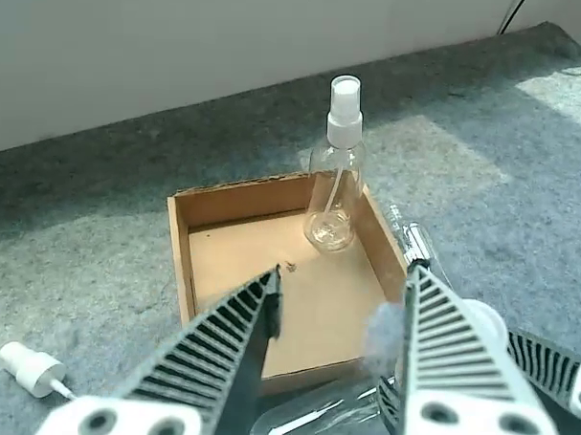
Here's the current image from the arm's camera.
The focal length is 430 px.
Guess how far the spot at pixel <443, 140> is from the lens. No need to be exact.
Approximately 45 centimeters.
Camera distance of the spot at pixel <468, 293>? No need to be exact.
Approximately 33 centimeters.
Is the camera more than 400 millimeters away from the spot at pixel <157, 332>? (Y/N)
N.
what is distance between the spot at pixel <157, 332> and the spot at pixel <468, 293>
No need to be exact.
Approximately 23 centimeters.
